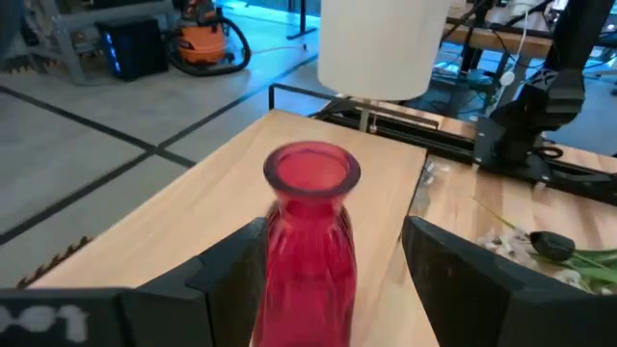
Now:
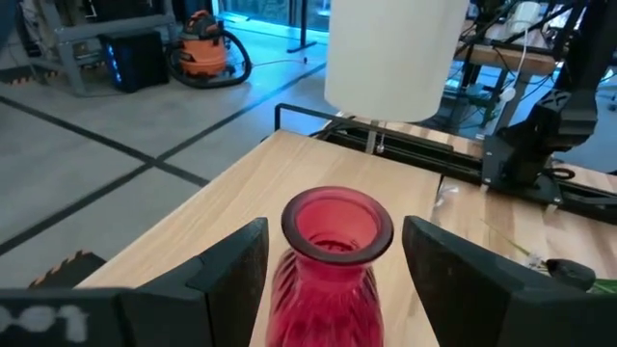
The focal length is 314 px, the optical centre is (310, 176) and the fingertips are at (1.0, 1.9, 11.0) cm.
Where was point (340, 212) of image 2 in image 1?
[316, 164]
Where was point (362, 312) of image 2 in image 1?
[337, 254]
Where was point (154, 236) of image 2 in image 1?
[144, 213]
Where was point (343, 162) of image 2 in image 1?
[334, 139]
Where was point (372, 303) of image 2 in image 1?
[347, 246]
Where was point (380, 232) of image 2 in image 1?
[349, 173]
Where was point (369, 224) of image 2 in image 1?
[340, 170]
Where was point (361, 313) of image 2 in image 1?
[336, 255]
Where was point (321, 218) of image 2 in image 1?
[299, 169]
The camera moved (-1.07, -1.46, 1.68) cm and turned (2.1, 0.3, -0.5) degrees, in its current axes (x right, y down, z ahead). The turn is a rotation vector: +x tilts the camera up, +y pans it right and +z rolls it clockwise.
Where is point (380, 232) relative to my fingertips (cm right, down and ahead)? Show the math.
In image 1: (349, 173)
Lens distortion: small
Corrected for the turn = (349, 173) rotated by (-2.1, -0.3, 0.5) degrees = (347, 185)
Shift in y = 185 - 232 = -47 px
Pixels from centre = 185 - 176 = 9 px
Depth = (focal length * move down - pixels from centre * move ahead) / shift = (314 * (-1.46) - 9 * 1.68) / (-47) = (-458.44 - 15.12) / (-47) = -473.56 / (-47) = 10.1 cm
Right of the camera = (x - centre x) * depth / focal length = (380 - 310) * 10.1 / 314 = 2.3 cm
Down from the camera = (y - centre y) * depth / focal length = (232 - 176) * 10.1 / 314 = 1.8 cm
Offset = (right, down, depth) - fingertips = (2.3, 1.8, 10.1) - (1.0, 1.9, 11.0) = (1.3, -0.1, -0.9) cm
Is that point where the fingertips would close? yes
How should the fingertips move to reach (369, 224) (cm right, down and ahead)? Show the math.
In image 1: (340, 170)
Lens distortion: small
Corrected for the turn = (340, 170) rotated by (-2.1, -0.3, 0.5) degrees = (338, 182)
Shift in y = 182 - 224 = -42 px
Pixels from centre = 182 - 176 = 6 px
Depth = (focal length * move down - pixels from centre * move ahead) / shift = (314 * (-1.46) - 6 * 1.68) / (-42) = (-458.44 - 10.08) / (-42) = -468.52 / (-42) = 11.2 cm
Right of the camera = (x - centre x) * depth / focal length = (369 - 310) * 11.2 / 314 = 2.1 cm
Down from the camera = (y - centre y) * depth / focal length = (224 - 176) * 11.2 / 314 = 1.7 cm
Offset = (right, down, depth) - fingertips = (2.1, 1.7, 11.2) - (1.0, 1.9, 11.0) = (1.1, -0.2, 0.2) cm
Is that point where the fingertips would close? yes
